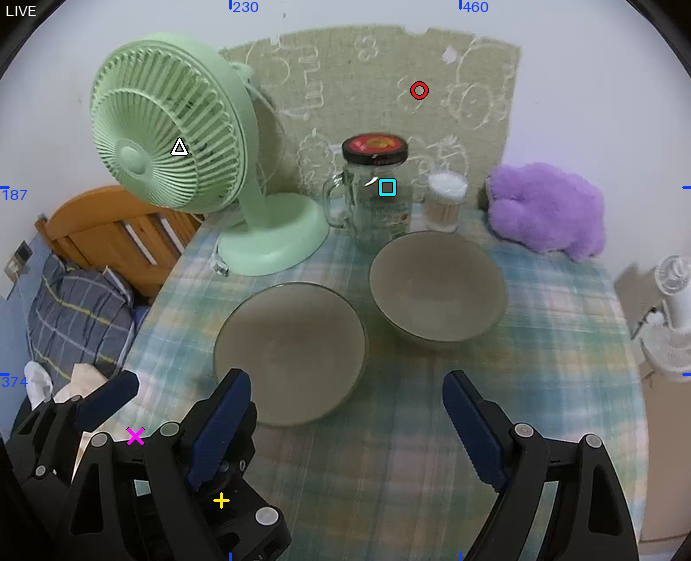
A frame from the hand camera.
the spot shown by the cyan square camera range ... 27.8 cm
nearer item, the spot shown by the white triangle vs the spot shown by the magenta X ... The spot shown by the white triangle
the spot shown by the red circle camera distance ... 29.1 cm
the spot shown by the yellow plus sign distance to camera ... 5.9 cm
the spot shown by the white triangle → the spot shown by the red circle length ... 29.8 cm
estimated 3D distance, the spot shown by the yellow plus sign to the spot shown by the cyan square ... 28.9 cm
